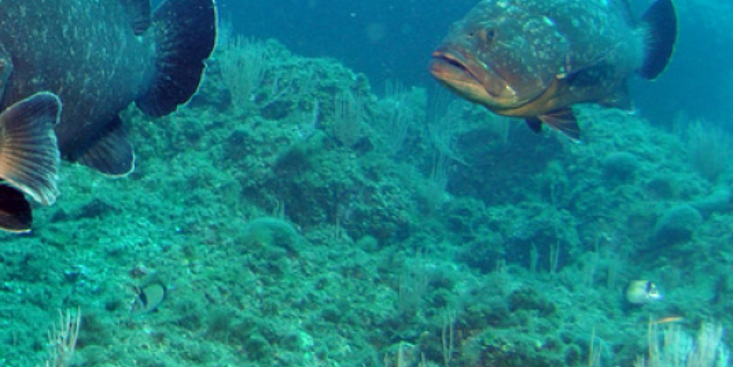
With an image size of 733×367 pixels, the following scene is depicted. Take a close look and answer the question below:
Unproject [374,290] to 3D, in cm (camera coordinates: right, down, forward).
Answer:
(6, 102, 723)

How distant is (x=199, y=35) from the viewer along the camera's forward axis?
372 centimetres

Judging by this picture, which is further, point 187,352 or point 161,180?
point 161,180

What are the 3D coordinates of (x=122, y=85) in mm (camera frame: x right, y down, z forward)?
(-1103, -440, 3348)

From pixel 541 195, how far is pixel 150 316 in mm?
6351

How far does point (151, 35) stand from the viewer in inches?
144

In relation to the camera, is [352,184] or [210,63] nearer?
[352,184]

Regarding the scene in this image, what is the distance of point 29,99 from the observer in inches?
101

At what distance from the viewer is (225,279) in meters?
6.62

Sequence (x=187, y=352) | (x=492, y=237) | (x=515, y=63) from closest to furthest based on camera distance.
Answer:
(x=515, y=63)
(x=187, y=352)
(x=492, y=237)

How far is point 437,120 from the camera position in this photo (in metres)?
12.9

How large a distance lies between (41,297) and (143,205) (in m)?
1.68

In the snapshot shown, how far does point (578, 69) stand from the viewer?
15.6ft

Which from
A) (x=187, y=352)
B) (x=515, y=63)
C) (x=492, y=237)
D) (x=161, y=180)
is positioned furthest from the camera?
(x=492, y=237)

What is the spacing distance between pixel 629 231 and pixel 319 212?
4153 millimetres

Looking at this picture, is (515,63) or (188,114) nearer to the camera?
(515,63)

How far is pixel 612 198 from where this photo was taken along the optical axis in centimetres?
1017

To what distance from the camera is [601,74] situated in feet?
16.4

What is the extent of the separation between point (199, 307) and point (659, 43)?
408 centimetres

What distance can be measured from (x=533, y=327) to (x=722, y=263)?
11.6ft

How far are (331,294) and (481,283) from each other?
143cm

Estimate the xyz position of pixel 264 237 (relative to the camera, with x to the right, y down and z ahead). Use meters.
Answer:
(-0.98, 0.51, 7.10)

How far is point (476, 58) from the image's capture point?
4.41m
